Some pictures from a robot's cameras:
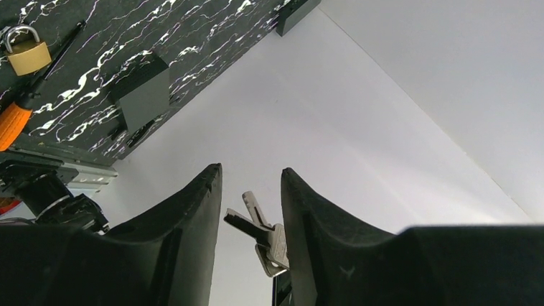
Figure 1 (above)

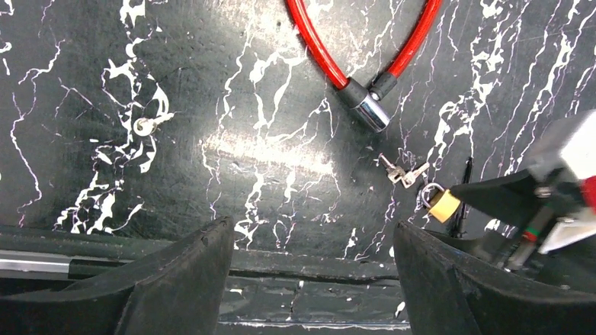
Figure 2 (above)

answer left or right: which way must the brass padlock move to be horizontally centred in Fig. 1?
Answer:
right
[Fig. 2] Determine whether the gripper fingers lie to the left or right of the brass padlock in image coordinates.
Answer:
left
